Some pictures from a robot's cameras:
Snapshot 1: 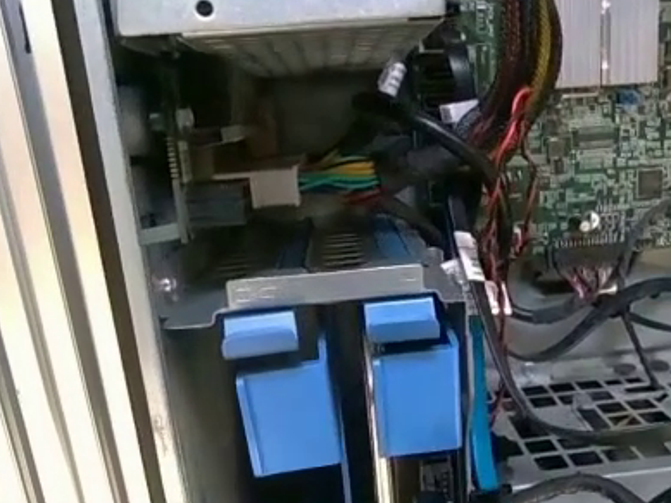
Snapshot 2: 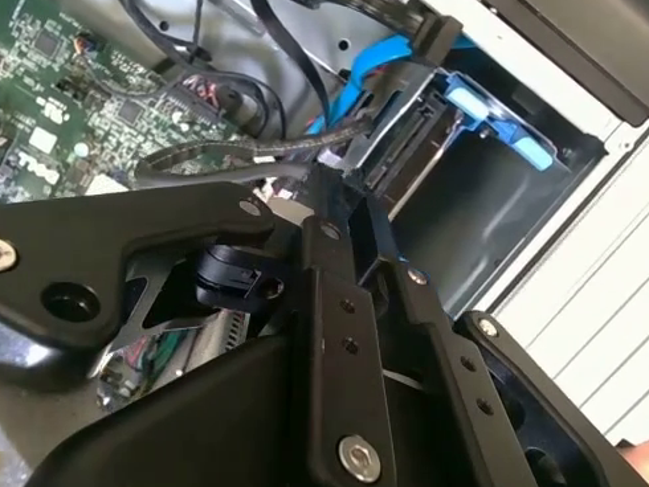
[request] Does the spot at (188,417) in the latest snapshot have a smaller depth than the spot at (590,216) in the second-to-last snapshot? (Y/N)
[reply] Y.
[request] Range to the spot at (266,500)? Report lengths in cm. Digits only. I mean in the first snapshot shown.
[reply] 26.5
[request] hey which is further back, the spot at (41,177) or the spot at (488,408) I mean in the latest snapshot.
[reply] spot at (41,177)
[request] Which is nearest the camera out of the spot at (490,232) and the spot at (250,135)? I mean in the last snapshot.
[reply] spot at (490,232)
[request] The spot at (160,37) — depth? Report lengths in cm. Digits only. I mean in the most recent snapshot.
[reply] 30.1
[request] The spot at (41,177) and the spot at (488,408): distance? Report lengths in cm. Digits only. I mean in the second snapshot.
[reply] 32.4
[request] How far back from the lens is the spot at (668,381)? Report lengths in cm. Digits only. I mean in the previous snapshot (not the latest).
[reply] 29.5
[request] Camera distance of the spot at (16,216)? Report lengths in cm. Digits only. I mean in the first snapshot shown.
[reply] 30.5
